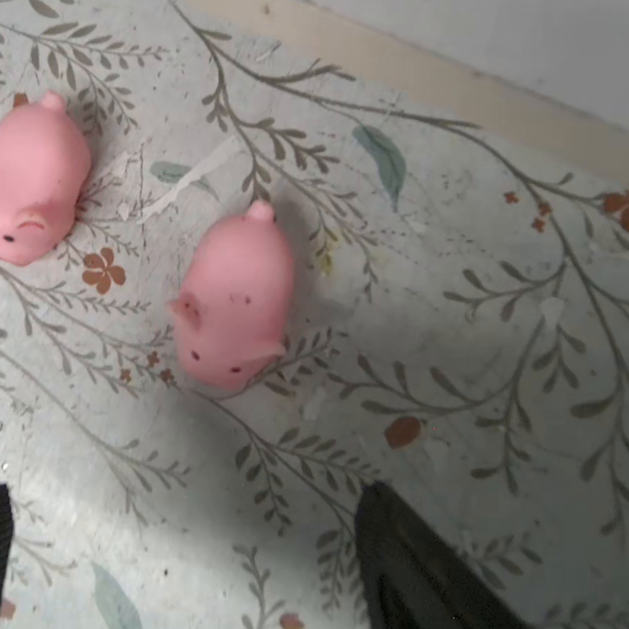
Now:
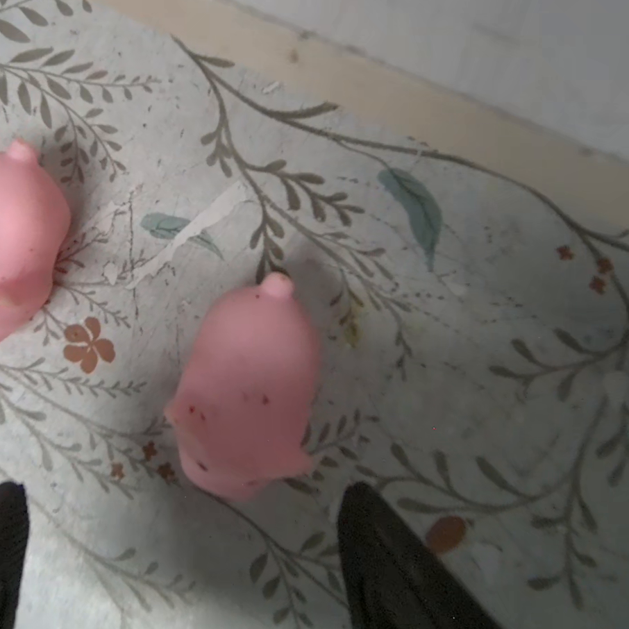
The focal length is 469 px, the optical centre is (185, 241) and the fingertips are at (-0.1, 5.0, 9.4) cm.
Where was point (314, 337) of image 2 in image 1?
[291, 252]
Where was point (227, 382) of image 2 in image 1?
[217, 286]
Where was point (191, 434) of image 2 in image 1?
[187, 328]
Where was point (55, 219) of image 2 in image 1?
[79, 159]
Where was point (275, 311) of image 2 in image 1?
[258, 230]
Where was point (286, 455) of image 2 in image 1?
[263, 344]
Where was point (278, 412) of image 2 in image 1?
[258, 309]
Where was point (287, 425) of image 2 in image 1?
[265, 320]
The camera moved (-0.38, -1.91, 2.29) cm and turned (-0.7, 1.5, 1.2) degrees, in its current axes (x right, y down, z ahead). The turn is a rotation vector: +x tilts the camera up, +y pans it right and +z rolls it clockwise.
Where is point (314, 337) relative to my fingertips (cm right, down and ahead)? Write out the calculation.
Same point in image 1: (291, 252)
Lens distortion: small
Without the rotation = (291, 252) rotated by (0.7, -1.5, -1.2) degrees = (278, 244)
Parallax in y = 244 - 337 = -93 px
Pixels from centre = 244 - 241 = 3 px
Depth = (focal length * move down - pixels from centre * move ahead) / parallax = (469 * (-1.91) - 3 * 2.29) / (-93) = (-895.79 - 6.87) / (-93) = -902.66 / (-93) = 9.7 cm
Right of the camera = (x - centre x) * depth / focal length = (314 - 185) * 9.7 / 469 = 2.7 cm
Down from the camera = (y - centre y) * depth / focal length = (337 - 241) * 9.7 / 469 = 2.0 cm
From the fingertips = (right, down, depth) - fingertips = (2.7, 2.0, 9.7) - (-0.1, 5.0, 9.4) = (2.8, -3.0, 0.3) cm
Between the fingers? no
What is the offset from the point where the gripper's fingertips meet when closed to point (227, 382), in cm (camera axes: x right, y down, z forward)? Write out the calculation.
Same point in image 1: (217, 286)
Lens distortion: small
Without the rotation = (217, 286) rotated by (0.7, -1.5, -1.2) degrees = (206, 280)
Parallax in y = 280 - 382 = -102 px
Pixels from centre = 280 - 241 = 39 px
Depth = (focal length * move down - pixels from centre * move ahead) / parallax = (469 * (-1.91) - 39 * 2.29) / (-102) = (-895.79 - 89.31) / (-102) = -985.1 / (-102) = 9.7 cm
Right of the camera: about 0.9 cm
Down from the camera: about 2.7 cm
From the fingertips = (right, down, depth) - fingertips = (0.9, 2.7, 9.7) - (-0.1, 5.0, 9.4) = (1.0, -2.3, 0.3) cm
Between the fingers? no
